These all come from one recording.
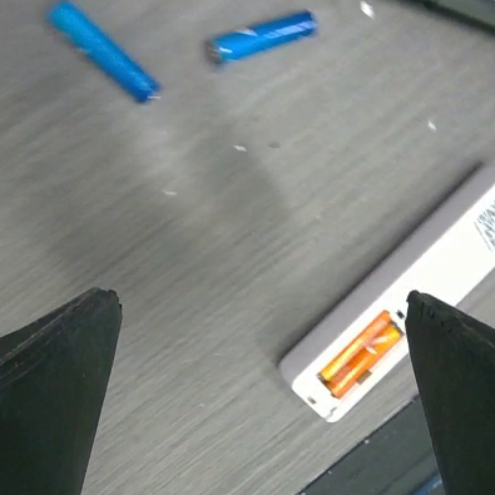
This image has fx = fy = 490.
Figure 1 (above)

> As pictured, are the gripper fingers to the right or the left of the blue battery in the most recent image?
Right.
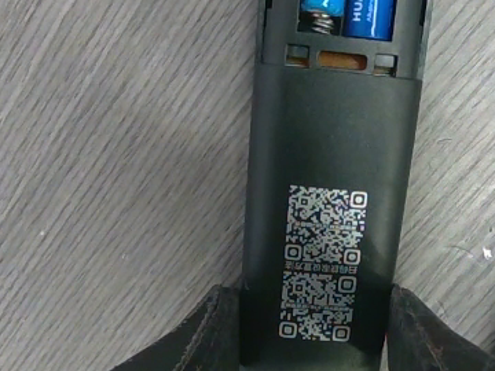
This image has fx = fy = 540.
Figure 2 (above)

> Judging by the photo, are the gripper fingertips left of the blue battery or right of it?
Left.
